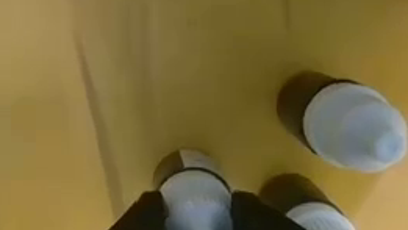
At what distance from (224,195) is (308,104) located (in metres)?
0.030

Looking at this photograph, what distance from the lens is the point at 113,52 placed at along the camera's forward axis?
134 millimetres

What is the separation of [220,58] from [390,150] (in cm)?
5.5

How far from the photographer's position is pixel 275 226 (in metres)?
0.090

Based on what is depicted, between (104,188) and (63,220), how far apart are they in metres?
0.015

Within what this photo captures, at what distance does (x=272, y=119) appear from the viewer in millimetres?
142

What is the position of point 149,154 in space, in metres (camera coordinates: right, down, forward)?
(-0.015, 0.011, 0.140)

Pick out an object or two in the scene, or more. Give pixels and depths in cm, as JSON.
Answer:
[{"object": "white-capped food coloring bottle", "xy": [194, 207], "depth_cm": 10.3}]

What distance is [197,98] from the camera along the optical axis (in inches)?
5.46

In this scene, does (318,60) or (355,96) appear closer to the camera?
(355,96)

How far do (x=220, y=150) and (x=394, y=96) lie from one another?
0.050m

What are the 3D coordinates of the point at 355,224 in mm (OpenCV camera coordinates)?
(43, 32, 150)

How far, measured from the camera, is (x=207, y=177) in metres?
0.111

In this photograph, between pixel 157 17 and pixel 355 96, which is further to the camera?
pixel 157 17

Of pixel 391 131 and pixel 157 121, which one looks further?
pixel 157 121

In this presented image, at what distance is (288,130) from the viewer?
14.0cm

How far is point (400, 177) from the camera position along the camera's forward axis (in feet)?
0.487

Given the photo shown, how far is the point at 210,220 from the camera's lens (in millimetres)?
102
